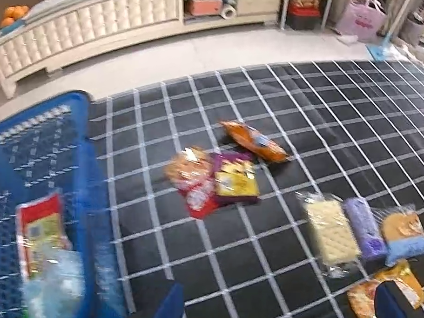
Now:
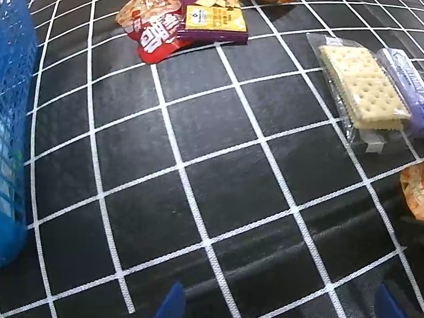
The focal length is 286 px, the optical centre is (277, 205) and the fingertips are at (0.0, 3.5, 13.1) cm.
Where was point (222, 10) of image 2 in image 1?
[240, 177]
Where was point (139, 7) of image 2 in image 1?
[183, 167]
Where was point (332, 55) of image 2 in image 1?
[312, 212]
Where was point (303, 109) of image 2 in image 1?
[293, 252]
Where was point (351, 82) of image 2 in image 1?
[323, 233]
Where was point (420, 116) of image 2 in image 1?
[368, 251]
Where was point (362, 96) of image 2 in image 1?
[329, 244]
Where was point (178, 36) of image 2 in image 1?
[214, 199]
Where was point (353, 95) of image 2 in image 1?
[323, 244]
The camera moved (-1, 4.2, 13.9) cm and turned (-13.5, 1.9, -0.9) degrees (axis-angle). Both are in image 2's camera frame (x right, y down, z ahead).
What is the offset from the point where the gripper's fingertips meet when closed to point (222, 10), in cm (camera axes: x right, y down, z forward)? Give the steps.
In image 1: (240, 177)
Lens distortion: too large to triangulate
Estimated depth ≈ 19.2 cm
Right of the camera ≈ -4.5 cm
Down from the camera ≈ -15.9 cm
From the fingertips = (right, down, depth) - fingertips = (-4.5, -15.9, 19.2) - (0.0, 3.5, 13.1) = (-4.5, -19.4, 6.1) cm
Would closing now pinch that exact spot? no
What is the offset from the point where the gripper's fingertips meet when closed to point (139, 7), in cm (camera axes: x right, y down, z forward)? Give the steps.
In image 1: (183, 167)
Lens distortion: too large to triangulate
Estimated depth ≈ 18.1 cm
Right of the camera ≈ -11.8 cm
Down from the camera ≈ -17.0 cm
From the fingertips = (right, down, depth) - fingertips = (-11.8, -17.0, 18.1) - (0.0, 3.5, 13.1) = (-11.8, -20.5, 5.0) cm
Would closing now pinch that exact spot? no
